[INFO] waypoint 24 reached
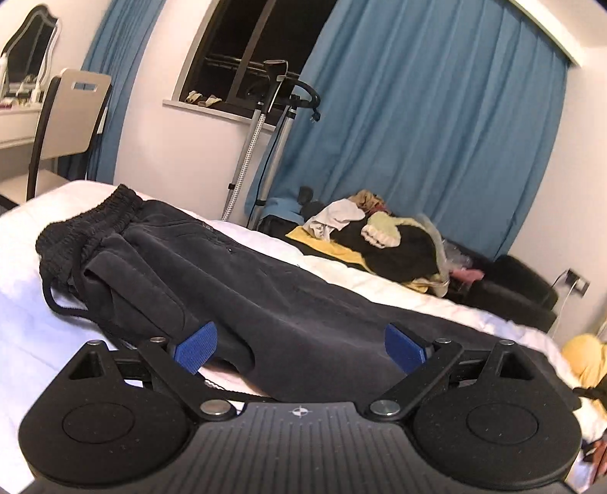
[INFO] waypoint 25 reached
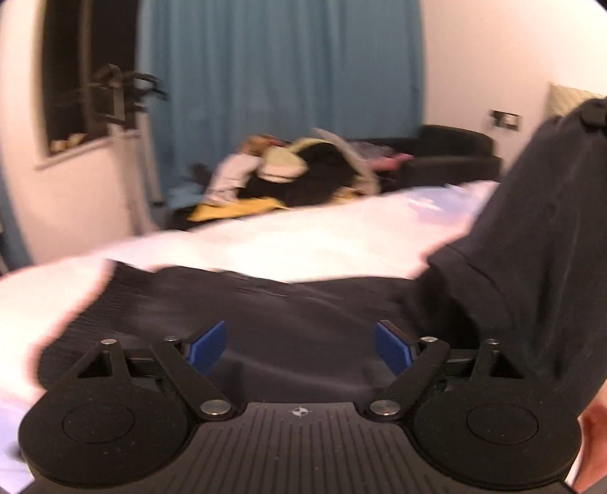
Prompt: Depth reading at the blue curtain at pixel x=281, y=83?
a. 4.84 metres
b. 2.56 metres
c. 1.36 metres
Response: c

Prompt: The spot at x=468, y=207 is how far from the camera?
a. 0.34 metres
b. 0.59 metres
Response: b

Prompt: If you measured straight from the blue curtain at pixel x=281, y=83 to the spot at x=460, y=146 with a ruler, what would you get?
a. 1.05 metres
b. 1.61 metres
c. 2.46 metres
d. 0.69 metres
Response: a

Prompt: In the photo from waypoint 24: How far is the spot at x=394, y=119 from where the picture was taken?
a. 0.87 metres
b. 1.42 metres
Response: b

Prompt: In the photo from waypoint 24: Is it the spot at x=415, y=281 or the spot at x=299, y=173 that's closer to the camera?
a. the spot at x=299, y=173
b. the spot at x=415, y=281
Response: b

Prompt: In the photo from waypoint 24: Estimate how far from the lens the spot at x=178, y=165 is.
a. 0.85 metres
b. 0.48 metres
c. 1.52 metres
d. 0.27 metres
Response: c

